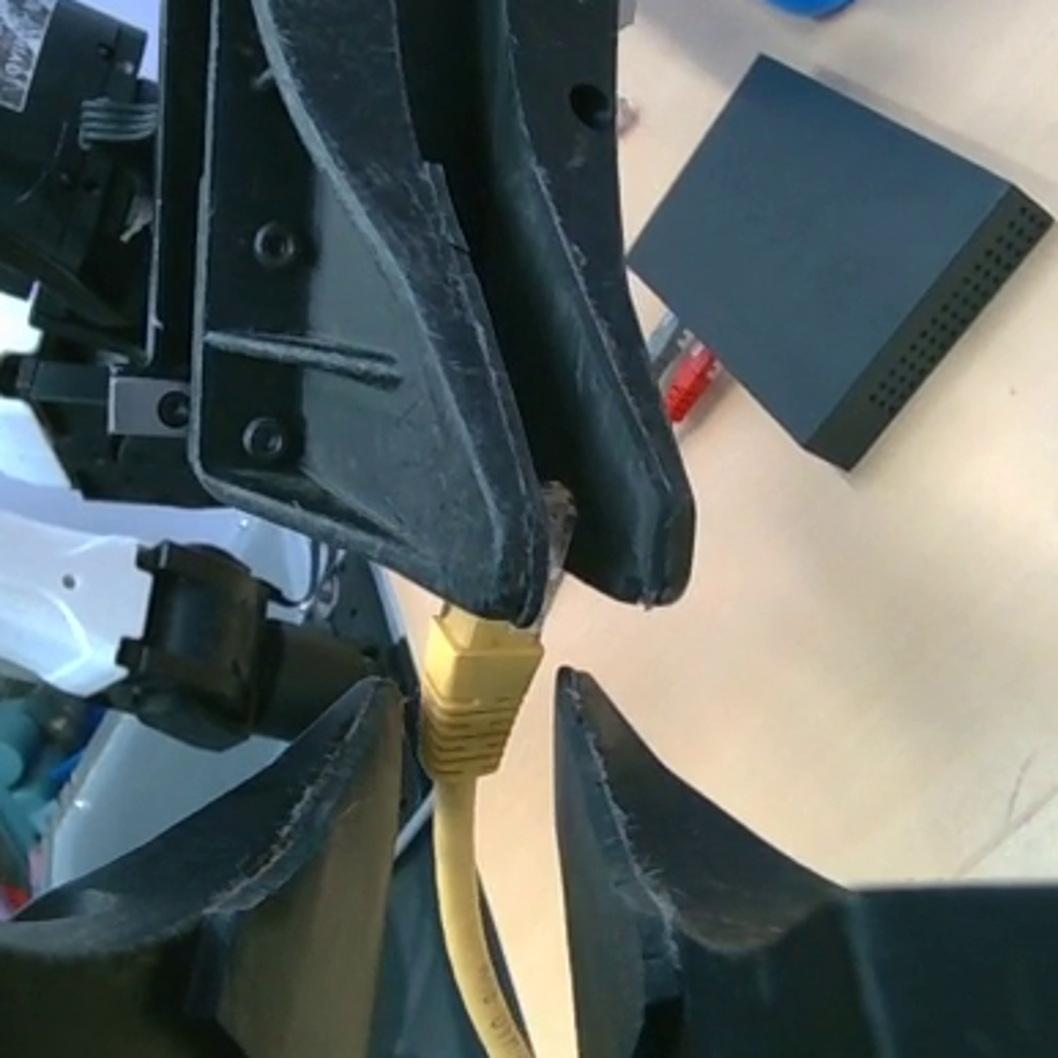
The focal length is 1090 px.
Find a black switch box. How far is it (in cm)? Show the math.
Position in the image: (837, 252)
Edges: (724, 362), (913, 132)
Apparent size = sqrt((913 - 724)^2 + (362 - 132)^2) = 298 px
True size ≈ 9.7 cm
Depth = focal length * true size / apparent size = 1090 * 9.7 / 298 = 35.5 cm
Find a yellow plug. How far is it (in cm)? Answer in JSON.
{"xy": [477, 682], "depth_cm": 14.0}
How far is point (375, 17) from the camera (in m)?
0.15
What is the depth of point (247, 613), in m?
0.53
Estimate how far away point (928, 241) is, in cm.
33.4
